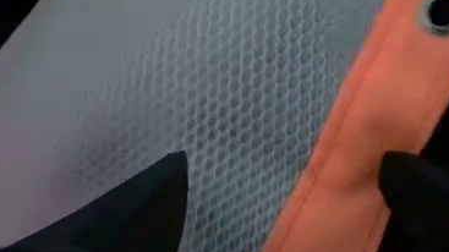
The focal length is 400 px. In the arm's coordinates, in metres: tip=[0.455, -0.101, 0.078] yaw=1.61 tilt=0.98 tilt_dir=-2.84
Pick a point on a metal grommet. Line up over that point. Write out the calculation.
Metal grommet: at (445, 16)
Where the gripper would land: (289, 168)
Gap right in the image ~ 0.047 m
Gap up in the image ~ 0.031 m
Image right, in the arm's axes = (cos(yaw), sin(yaw)) = (cos(1.61), sin(1.61)) = (-0.039, 0.999)
Image up, in the arm's axes = (-sin(yaw), cos(yaw)) = (-0.999, -0.039)
Move = gap right * image right + gap up * image up = 0.047 * (-0.039, 0.999) + 0.031 * (-0.999, -0.039) = (-0.033, 0.046) m
Target = tip + move = (0.455, -0.101) + (-0.033, 0.046) = (0.422, -0.055) m
Distance to move = sqrt((-0.033)**2 + 0.046**2) = 0.057 m
Lined up before the move (within 0.02 m)? 0.057 >= 0.02, so no
